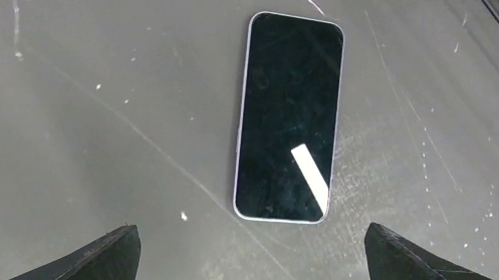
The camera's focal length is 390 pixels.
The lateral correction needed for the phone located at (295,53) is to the right.
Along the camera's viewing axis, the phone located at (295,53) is 281 millimetres out.
